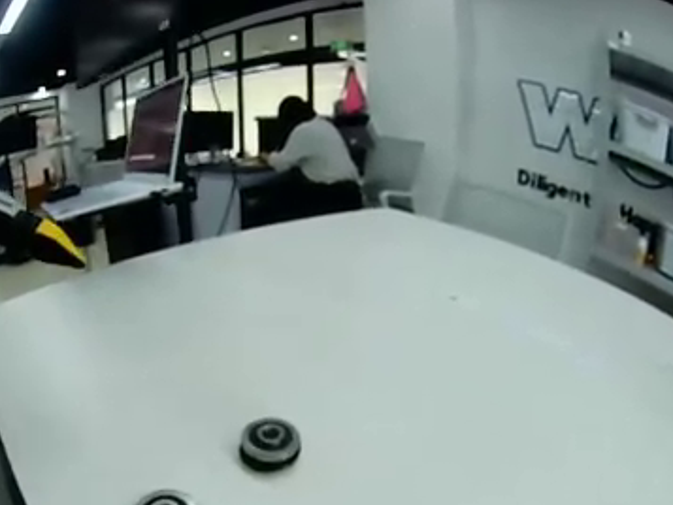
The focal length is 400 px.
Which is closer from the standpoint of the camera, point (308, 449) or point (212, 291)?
point (308, 449)

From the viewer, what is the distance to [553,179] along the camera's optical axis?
208.5cm

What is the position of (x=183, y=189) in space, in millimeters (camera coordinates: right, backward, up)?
(-302, -773, 140)

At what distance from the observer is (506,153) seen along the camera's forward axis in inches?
84.31

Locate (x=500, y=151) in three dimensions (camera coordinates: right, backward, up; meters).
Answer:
(0.963, -2.149, 0.625)

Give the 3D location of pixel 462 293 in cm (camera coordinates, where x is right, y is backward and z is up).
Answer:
(20.6, -62.5, -5.5)

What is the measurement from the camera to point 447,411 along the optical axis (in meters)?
0.332

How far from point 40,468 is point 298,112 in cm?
223.5

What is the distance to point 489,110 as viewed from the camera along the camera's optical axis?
212.3 cm

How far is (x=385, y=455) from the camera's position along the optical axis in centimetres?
27.2

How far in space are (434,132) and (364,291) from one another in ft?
6.273

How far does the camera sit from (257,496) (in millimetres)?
218

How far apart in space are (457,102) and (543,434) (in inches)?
86.21

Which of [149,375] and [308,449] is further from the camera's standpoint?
[149,375]

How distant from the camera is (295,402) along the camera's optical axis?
32.0 centimetres

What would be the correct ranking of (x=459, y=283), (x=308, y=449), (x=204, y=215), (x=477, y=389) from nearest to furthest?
(x=308, y=449) < (x=477, y=389) < (x=459, y=283) < (x=204, y=215)

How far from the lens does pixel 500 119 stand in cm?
211.4

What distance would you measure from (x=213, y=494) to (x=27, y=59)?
457.0cm

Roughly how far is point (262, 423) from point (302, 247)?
1.688 feet

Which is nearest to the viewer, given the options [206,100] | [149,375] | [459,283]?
[149,375]

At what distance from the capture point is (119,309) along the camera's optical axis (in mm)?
450

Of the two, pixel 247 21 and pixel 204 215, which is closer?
pixel 204 215

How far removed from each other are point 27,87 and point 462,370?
5.086 metres
